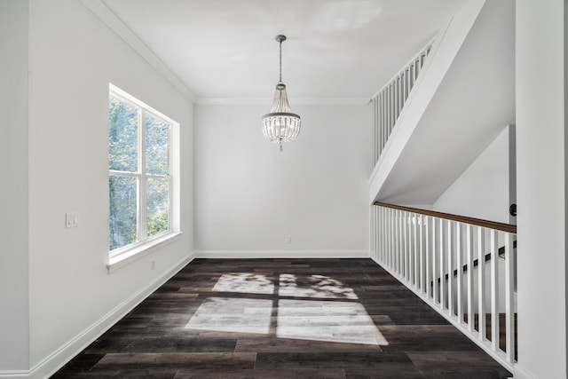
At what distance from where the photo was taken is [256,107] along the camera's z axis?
16.9ft

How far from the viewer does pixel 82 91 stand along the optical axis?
229 cm

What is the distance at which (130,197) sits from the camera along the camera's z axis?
324cm

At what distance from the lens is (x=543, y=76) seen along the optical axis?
1676mm

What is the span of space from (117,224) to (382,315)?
2.66 metres

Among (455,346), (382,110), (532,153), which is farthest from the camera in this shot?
(382,110)

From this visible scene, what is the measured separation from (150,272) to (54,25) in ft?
8.18

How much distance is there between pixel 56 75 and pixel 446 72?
3.01m

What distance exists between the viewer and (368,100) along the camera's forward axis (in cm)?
511

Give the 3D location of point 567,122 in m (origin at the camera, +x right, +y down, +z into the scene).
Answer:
(1.41, -0.34, 1.53)

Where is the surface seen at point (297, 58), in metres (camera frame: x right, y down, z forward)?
(0.16, -1.48, 3.47)

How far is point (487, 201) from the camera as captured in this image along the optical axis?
411cm

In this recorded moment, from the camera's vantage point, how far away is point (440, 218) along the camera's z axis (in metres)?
2.85

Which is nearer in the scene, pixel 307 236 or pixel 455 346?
pixel 455 346

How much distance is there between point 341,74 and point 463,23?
5.46 feet

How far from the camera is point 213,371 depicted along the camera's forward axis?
6.60ft

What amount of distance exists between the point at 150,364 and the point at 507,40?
3596 mm

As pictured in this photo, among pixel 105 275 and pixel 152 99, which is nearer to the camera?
pixel 105 275

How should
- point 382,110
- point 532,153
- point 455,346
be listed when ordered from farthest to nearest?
point 382,110
point 455,346
point 532,153

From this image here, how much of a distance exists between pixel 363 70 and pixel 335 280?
2.67 metres

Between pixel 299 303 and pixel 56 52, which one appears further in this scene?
pixel 299 303

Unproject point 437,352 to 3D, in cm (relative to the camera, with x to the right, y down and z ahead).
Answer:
(110, 117, 221)

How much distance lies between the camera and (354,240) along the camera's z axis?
5184 mm
